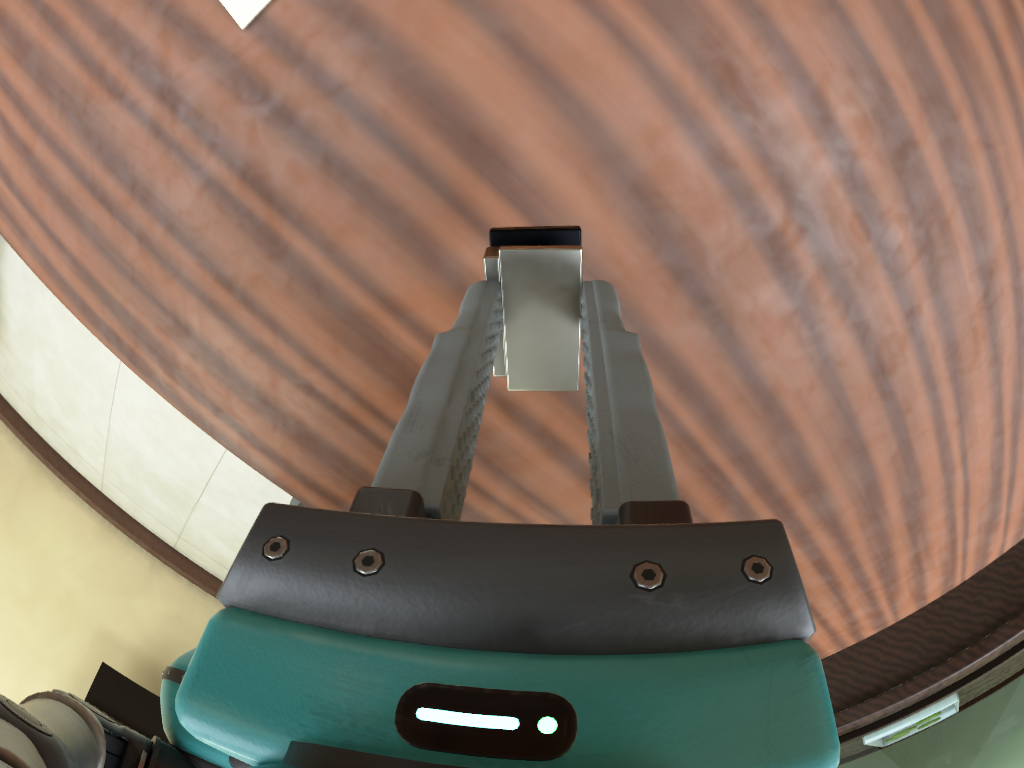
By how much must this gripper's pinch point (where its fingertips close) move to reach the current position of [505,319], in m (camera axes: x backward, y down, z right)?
(-0.002, 0.006, -0.013)

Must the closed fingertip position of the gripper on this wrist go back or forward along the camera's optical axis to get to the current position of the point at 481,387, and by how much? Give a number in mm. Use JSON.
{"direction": "back", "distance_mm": 44}

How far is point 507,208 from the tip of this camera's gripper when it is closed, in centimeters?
14.6

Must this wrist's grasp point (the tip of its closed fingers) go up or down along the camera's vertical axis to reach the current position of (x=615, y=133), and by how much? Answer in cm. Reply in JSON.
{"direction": "up", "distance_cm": 12.0}

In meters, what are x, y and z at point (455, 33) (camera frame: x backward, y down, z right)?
(-0.223, -0.204, -0.033)

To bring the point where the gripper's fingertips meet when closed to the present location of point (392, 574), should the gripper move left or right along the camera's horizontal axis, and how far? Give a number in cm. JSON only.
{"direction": "left", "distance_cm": 2.6}

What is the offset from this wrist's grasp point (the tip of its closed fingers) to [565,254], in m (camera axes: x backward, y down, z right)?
(0.014, -0.014, 0.007)

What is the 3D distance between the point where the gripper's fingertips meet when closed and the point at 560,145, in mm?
149

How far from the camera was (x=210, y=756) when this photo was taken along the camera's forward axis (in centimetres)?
30.1

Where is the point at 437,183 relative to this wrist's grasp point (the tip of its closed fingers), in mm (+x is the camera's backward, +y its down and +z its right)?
(-114, -98, -58)

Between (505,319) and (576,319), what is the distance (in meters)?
0.03

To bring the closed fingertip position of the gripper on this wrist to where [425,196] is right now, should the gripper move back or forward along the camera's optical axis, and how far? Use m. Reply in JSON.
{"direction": "forward", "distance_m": 0.120}

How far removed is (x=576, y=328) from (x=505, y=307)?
26 millimetres

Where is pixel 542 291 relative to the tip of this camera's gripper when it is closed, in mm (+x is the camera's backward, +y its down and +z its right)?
(5, -3, 0)

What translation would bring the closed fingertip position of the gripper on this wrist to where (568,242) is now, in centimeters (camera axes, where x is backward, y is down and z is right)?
(-0.3, -2.3, 1.0)

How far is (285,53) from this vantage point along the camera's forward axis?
229 millimetres

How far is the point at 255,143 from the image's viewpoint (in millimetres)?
266

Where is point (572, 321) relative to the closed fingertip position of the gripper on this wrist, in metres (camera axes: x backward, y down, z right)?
(0.000, 0.007, 0.011)

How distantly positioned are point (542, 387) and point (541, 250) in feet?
0.18

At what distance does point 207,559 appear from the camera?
2.40m
